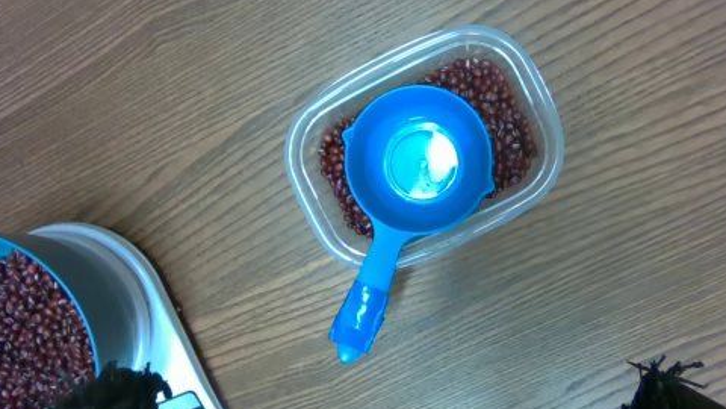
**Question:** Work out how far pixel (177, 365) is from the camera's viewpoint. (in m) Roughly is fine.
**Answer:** 0.39 meters.

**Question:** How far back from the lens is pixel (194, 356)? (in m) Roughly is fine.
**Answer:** 0.39 meters.

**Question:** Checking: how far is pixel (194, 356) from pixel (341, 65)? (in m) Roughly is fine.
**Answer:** 0.25 meters.

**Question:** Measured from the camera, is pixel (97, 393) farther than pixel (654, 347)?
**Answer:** Nope.

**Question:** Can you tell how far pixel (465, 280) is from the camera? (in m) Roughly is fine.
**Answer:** 0.36 meters.

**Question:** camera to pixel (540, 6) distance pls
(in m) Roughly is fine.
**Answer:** 0.34 meters.

